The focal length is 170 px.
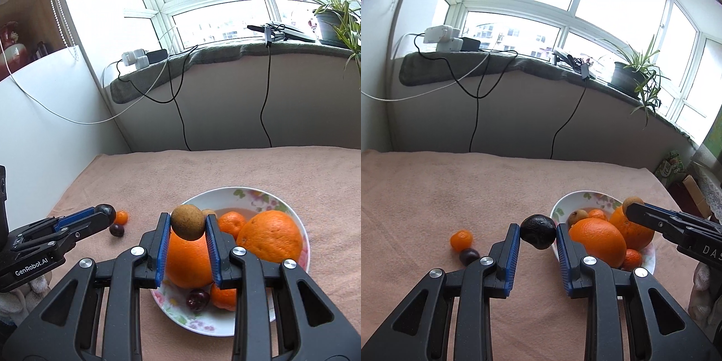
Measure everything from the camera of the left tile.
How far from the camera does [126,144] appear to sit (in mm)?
645

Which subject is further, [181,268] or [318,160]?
[318,160]

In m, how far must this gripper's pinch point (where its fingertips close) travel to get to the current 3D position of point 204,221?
0.019

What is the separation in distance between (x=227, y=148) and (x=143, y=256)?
44.8 centimetres

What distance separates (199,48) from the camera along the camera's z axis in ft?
1.145

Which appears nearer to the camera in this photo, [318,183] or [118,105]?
[318,183]

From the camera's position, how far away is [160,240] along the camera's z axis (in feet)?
0.294

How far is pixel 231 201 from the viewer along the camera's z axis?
0.216 meters

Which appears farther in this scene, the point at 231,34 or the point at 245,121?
the point at 231,34

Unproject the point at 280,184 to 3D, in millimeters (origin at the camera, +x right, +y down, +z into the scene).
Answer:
(152, 7, 228)

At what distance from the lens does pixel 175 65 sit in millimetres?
361

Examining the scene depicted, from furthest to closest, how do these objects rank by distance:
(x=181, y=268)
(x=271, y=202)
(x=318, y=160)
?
(x=318, y=160), (x=271, y=202), (x=181, y=268)

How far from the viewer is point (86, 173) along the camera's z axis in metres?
0.460

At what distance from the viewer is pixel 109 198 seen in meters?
0.341

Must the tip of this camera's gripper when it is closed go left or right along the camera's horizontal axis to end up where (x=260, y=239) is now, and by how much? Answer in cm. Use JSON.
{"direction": "right", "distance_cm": 5.9}

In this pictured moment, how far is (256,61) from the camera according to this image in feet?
0.938

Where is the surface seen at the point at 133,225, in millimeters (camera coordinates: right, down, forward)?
(-78, 75, 269)

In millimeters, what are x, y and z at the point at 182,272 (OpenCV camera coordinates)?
(1, 81, 135)

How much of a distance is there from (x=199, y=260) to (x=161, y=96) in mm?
434

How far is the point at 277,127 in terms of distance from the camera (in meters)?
0.374

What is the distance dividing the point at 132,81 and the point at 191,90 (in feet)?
0.604

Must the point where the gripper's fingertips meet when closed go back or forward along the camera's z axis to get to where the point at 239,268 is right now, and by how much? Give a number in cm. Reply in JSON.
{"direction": "back", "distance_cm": 6.0}

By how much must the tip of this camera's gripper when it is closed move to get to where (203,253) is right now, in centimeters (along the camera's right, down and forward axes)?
(1.4, 3.1, 0.8)

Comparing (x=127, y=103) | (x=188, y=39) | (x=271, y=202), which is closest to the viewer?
(x=271, y=202)

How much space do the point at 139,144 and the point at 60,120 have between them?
30.6 cm

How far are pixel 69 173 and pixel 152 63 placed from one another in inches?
16.21

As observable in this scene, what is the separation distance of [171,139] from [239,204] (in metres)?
0.376
